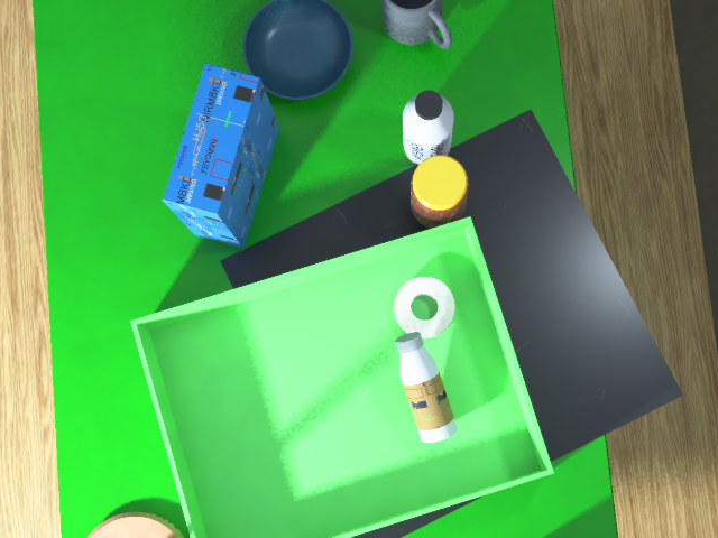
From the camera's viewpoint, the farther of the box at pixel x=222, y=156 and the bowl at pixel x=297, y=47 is the bowl.
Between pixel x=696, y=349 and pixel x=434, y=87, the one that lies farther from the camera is pixel x=696, y=349.
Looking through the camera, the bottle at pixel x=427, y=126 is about 4.5 ft away.
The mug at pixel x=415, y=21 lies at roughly 4.8 ft from the camera.
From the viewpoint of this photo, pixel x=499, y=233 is 4.9 ft away.
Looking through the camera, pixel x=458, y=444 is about 4.8 ft away.
